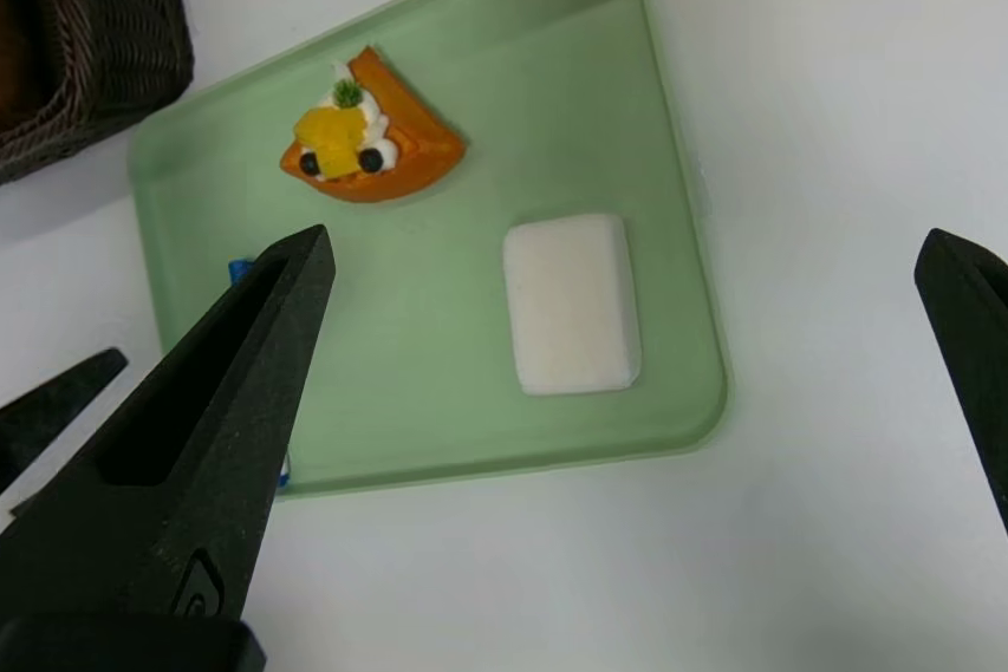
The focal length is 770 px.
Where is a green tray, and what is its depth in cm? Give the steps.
Position in the image: (520, 43)
Edges: (372, 12), (468, 474)
Size in the image = √((468 - 372)² + (474 - 12)²) = 472 px
True size ≈ 27.1 cm
Distance from the camera = focal length · true size / size in the image = 770 · 27.1 / 472 = 44.2 cm
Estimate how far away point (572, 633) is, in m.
0.408
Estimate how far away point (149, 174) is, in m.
0.535
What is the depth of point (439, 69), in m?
0.429
